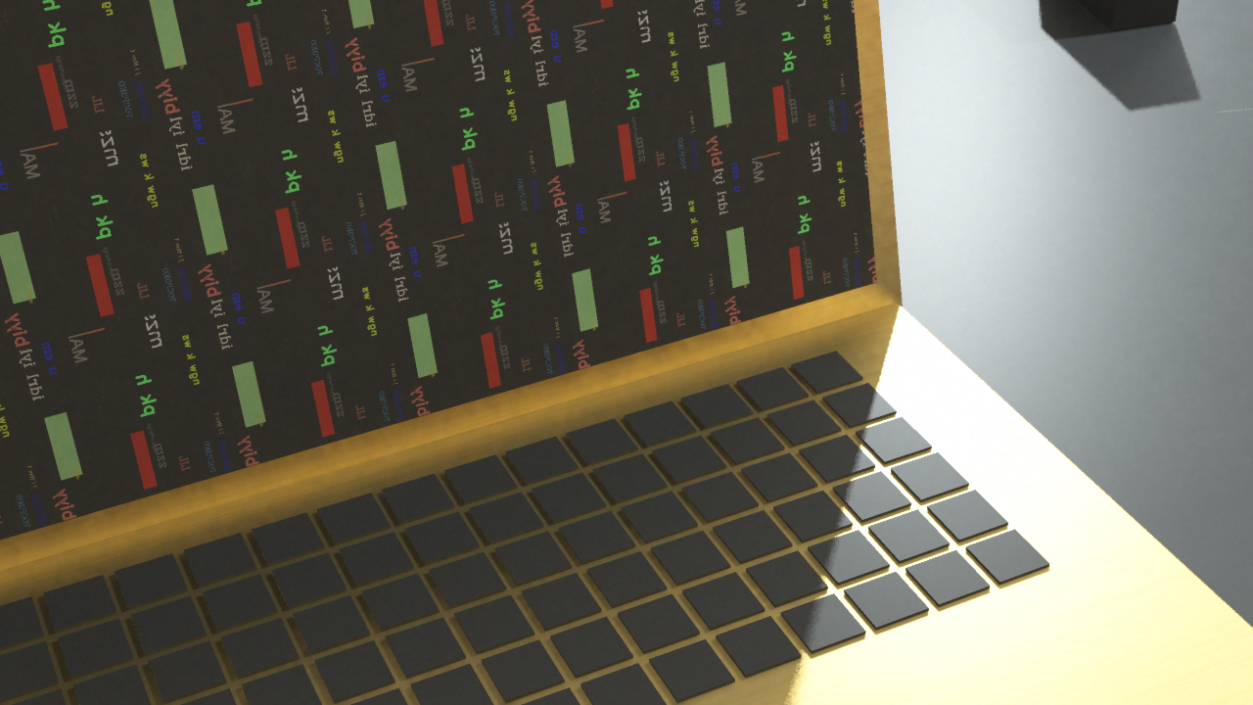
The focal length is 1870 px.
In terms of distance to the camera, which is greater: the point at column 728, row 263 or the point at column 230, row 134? point at column 728, row 263
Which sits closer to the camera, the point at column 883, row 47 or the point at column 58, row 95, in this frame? point at column 58, row 95
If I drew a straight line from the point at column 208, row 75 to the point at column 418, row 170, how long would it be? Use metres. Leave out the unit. 0.064
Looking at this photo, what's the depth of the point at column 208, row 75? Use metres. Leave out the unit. 0.490
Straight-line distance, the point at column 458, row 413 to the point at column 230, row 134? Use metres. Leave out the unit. 0.108
